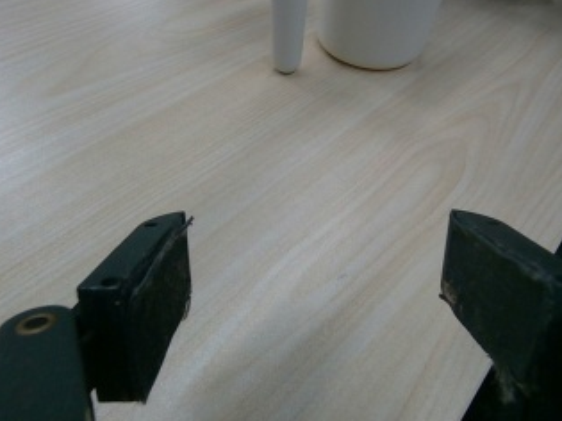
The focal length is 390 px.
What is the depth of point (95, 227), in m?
0.155
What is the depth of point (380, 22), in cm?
21.4
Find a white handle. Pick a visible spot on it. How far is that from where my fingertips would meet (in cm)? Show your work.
Where the fingertips would meet: at (322, 229), depth ≈ 11.2 cm
White handle: at (288, 33), depth ≈ 21.2 cm
Forward = object depth - fingertip depth = 21.2 - 11.2 = 10.0 cm
Right of the fingertips ≈ -0.9 cm
Down from the fingertips ≈ -10.2 cm
Total distance = √(forward² + right² + down²) = √(10.0² + (-0.9)² + (-10.2)²) = 14.3 cm
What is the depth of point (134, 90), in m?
0.216
